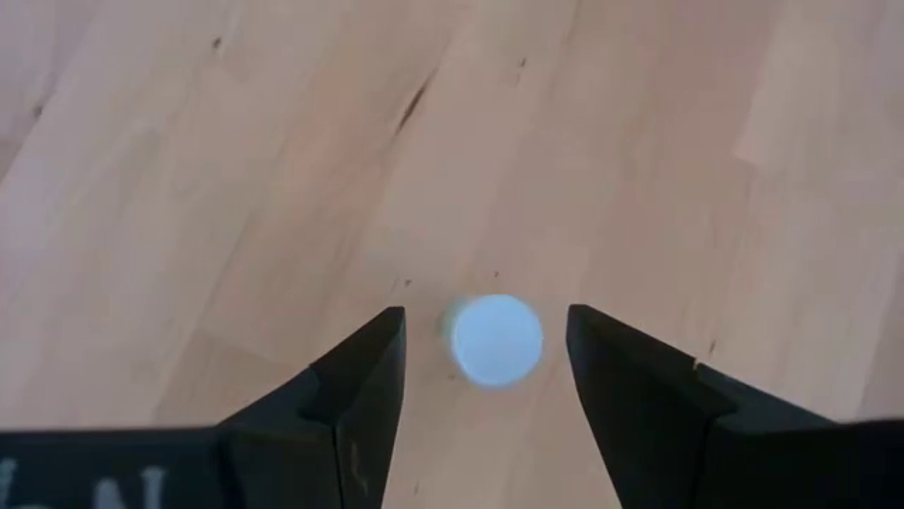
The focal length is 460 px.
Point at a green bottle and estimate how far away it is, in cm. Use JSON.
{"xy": [496, 340], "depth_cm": 13.3}
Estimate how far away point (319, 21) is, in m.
0.204
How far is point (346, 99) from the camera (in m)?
0.201
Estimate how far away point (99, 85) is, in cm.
19.3
